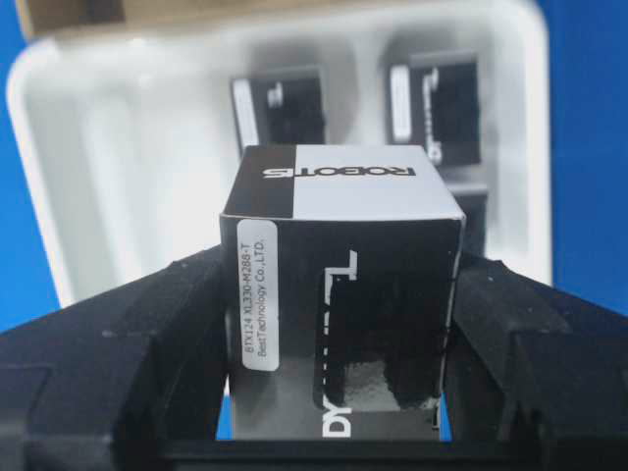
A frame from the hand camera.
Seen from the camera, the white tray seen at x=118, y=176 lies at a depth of 40.1 centimetres.
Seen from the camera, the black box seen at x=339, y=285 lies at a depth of 12.6 centimetres.
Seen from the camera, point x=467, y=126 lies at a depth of 33.3 centimetres.
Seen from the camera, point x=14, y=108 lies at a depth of 35.6 centimetres.
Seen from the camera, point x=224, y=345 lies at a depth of 13.8 centimetres.
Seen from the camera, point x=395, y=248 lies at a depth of 12.3 centimetres.
